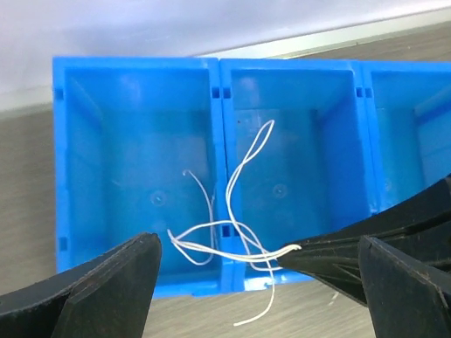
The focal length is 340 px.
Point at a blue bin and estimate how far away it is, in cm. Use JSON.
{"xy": [138, 120], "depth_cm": 42.0}
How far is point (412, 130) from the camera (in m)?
0.496
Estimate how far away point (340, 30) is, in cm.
50.7
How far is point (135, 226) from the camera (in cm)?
40.7
